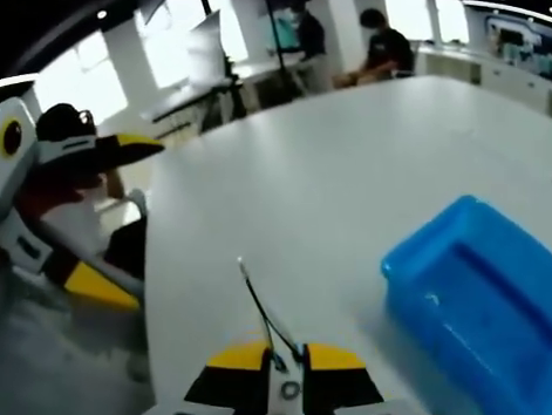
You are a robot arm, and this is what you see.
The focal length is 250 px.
> Distance from camera to point <427, 333>: does it exceed 0.2 m? (yes/no)
no
> Give me the depth of point <141, 52>.
2.971 m
> Where along the depth axis is point <212, 45>, counting from the camera?
0.621 m
> Depth check: which is nearer the camera, point <322, 267> or point <355, 163>?
point <322, 267>
> Point <322, 267> to point <355, 163>, how far?
0.196 m
> Please tell me the depth of point <154, 322> as seen from the camera.
0.215 m
